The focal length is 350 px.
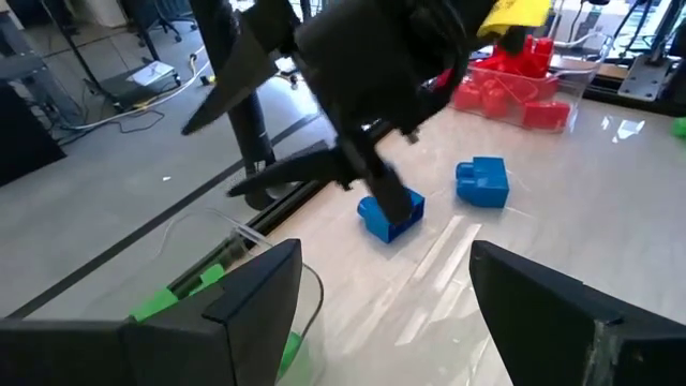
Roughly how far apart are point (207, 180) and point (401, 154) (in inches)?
64.78

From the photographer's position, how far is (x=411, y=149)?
0.542 meters

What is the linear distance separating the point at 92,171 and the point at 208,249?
2213 millimetres

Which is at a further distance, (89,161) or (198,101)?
(198,101)

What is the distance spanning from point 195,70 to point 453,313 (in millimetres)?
3402

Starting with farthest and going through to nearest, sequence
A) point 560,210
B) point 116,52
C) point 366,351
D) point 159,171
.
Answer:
point 116,52 > point 159,171 > point 560,210 > point 366,351

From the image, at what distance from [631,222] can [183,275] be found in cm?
51.1

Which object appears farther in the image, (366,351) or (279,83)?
(279,83)

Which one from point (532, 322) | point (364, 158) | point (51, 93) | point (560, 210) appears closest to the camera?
point (532, 322)

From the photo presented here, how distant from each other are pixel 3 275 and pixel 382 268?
1.970 meters

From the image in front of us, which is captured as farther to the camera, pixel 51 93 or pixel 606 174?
pixel 51 93

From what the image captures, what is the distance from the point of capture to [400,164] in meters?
0.517

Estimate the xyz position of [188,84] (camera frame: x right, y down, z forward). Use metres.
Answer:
(-1.350, -0.957, 2.945)

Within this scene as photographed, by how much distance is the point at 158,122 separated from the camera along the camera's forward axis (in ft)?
8.199

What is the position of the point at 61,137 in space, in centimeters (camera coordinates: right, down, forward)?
(-198.4, -40.8, 239.2)

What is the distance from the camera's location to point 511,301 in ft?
0.271

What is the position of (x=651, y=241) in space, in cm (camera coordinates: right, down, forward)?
(33.5, 5.0, 37.7)

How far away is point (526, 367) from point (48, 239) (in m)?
2.206

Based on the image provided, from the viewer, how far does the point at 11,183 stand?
2.080 metres

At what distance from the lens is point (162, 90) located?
2842 mm

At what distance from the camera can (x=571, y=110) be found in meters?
0.539

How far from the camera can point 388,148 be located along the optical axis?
549 mm

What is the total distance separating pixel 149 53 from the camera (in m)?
3.324
